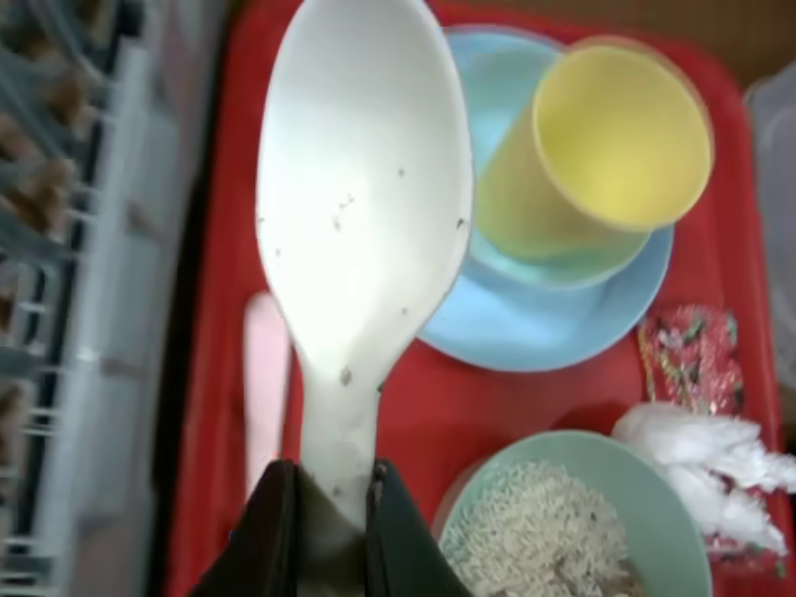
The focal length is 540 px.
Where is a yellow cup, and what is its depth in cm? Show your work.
Location: (599, 166)
Opposite edges: (521, 114), (677, 218)
Size in the image = sqrt((677 - 521)^2 + (218 - 114)^2) = 187 px
Physical size ≈ 7.1 cm
Distance = focal length * physical size / size in the image = 540 * 7.1 / 187 = 20.5 cm
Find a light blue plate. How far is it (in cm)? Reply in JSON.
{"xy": [511, 325], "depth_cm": 27.5}
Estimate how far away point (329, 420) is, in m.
0.091
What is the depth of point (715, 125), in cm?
31.8
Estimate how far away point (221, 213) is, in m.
0.265
